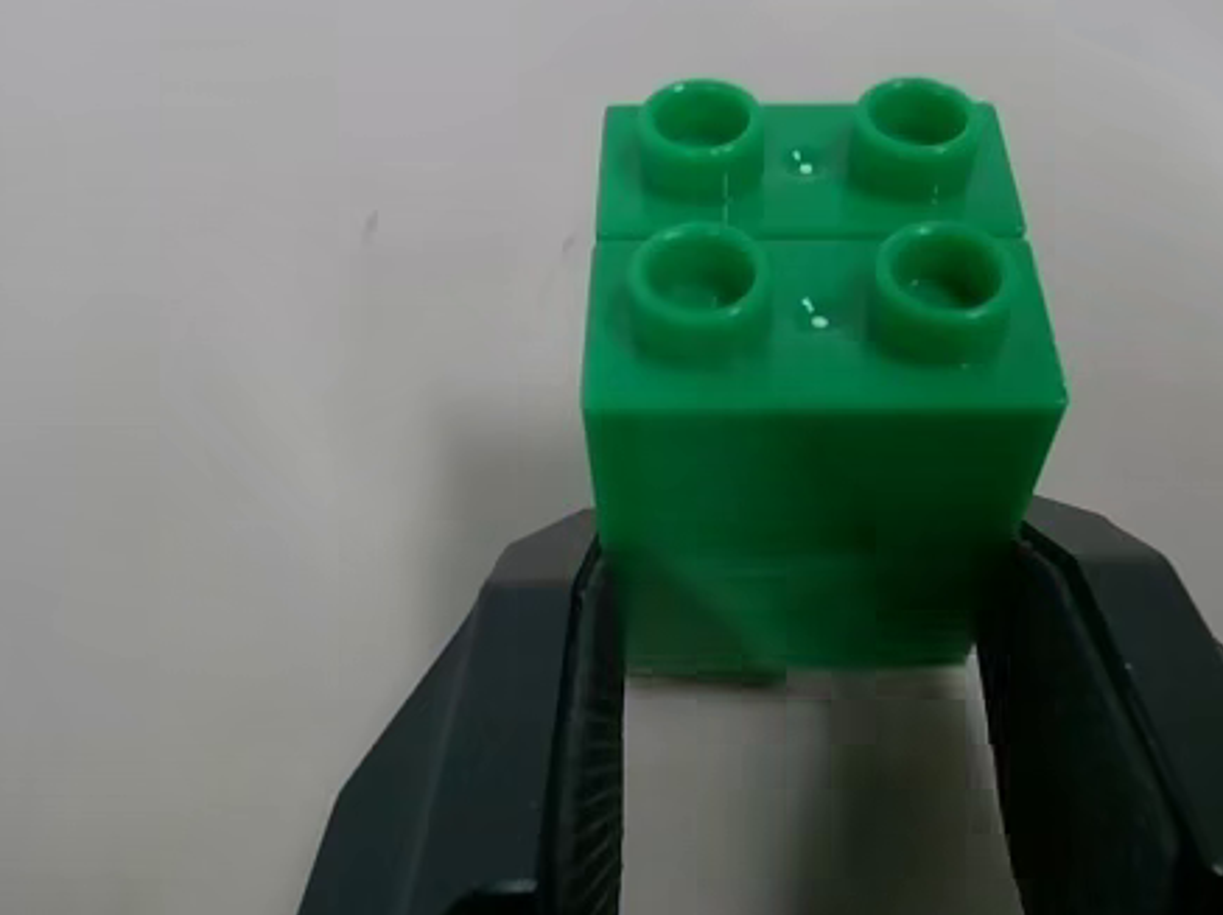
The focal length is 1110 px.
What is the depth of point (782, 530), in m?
0.085
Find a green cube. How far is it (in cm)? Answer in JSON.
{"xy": [810, 393], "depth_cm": 7.7}
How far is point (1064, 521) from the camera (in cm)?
8.8
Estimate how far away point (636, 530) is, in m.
0.086
